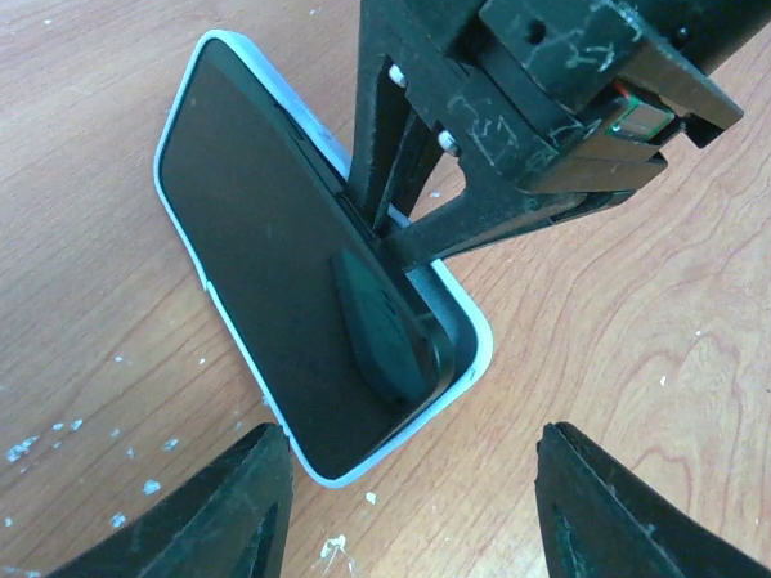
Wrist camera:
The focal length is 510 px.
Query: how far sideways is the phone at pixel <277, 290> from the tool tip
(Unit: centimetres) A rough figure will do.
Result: Roughly 4 cm to the left.
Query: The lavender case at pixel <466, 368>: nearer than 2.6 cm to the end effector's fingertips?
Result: no
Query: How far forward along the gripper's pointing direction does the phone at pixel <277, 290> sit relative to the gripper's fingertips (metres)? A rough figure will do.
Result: 0.07 m from the fingertips.
